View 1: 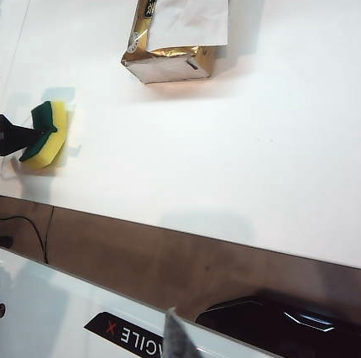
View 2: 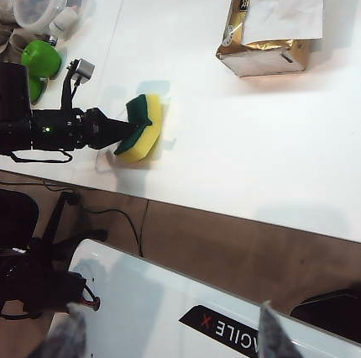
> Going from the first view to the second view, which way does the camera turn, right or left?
Left.
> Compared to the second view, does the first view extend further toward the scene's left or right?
Right.
